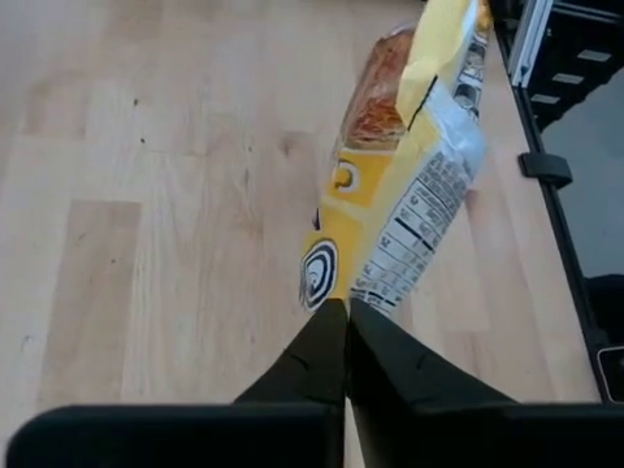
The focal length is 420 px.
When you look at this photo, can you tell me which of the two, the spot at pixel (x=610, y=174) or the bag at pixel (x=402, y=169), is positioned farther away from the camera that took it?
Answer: the spot at pixel (x=610, y=174)
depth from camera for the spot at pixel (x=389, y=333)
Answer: 0.083 meters
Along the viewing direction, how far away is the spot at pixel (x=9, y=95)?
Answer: 0.317 meters
